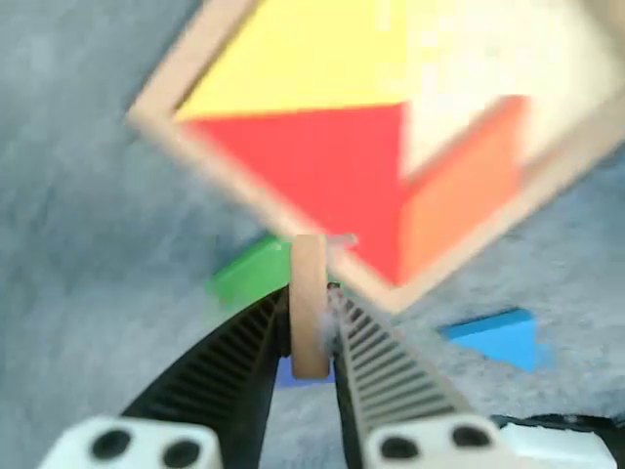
[INFO] estimated depth of the point at [38, 111]: 14 centimetres
[INFO] closest to lens, the tray at [147, 115] or the point at [559, 193]: the tray at [147, 115]
[INFO] Euclidean distance the tray at [147, 115] to the point at [38, 111]: 4 centimetres
[INFO] Distance (the point at [559, 193], the point at [63, 83]): 17 centimetres
